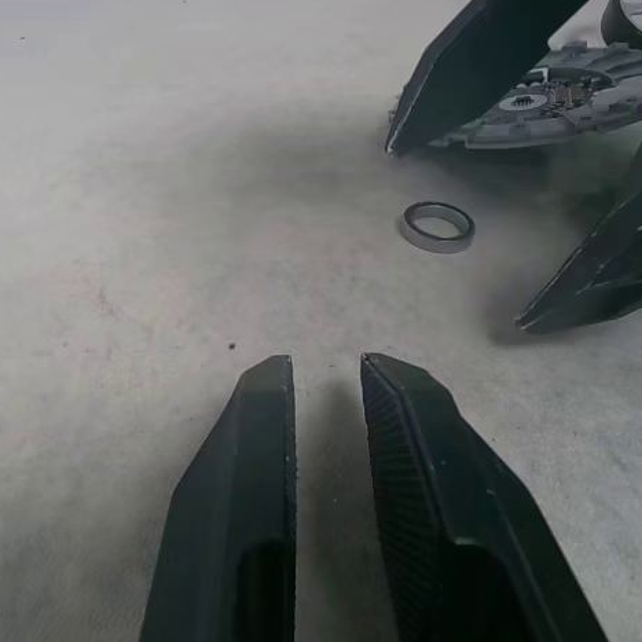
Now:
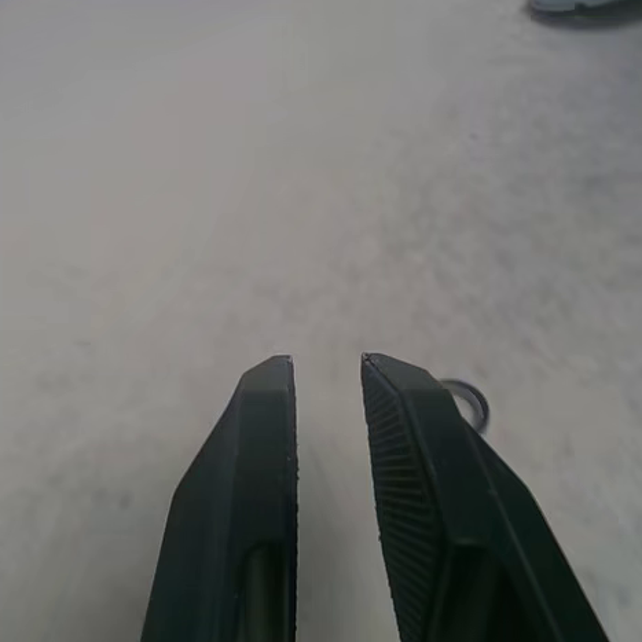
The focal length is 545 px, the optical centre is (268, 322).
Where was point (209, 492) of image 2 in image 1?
on the gripper
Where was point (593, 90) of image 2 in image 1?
[444, 296]
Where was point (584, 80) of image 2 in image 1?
[435, 275]
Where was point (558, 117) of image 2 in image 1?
[380, 342]
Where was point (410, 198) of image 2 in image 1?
[46, 490]
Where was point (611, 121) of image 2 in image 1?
[462, 371]
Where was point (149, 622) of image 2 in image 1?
on the gripper
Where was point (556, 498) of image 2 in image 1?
out of view
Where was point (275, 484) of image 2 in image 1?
on the gripper
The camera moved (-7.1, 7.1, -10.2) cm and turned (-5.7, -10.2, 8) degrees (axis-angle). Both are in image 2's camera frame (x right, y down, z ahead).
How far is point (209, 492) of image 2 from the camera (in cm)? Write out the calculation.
Same point in image 1: it moves with the camera, so can't triangulate
Depth ≈ 6.6 cm
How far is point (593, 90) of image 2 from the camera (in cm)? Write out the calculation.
Same point in image 1: (444, 296)
Lens distortion: small
Corrected for the turn = (444, 296) rotated by (5.7, 10.2, -8) degrees = (552, 203)
Disparity in y = 203 - 90 = 113 px
Pixels from centre = 203 - 322 = -119 px
Depth = (focal length · move down - pixels from centre · move ahead) / disparity = (545 · 7.1 - (-119) · (-10.2)) / 113 = (3869.5 - 1213.8) / 113 = 2655.7 / 113 = 23.5 cm
